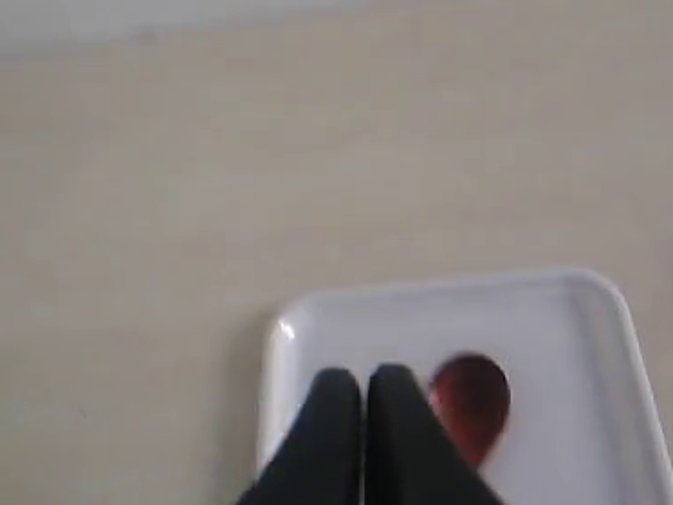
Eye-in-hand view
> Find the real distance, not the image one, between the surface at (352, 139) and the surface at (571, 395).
about 23.0 cm
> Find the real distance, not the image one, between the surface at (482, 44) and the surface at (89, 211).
about 29.7 cm
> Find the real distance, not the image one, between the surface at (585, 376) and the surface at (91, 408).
about 26.3 cm
